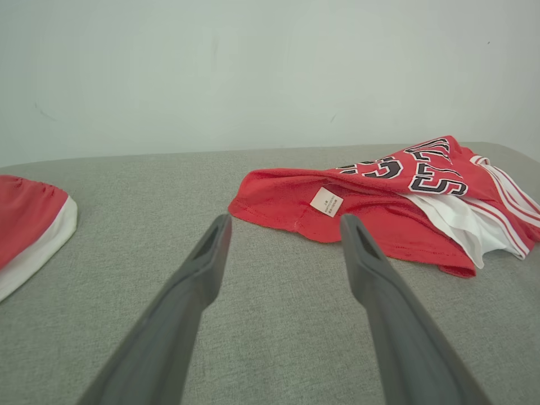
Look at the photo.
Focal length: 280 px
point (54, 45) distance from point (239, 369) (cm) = 55.5
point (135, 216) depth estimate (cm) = 29.3
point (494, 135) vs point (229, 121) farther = point (494, 135)
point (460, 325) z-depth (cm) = 22.5
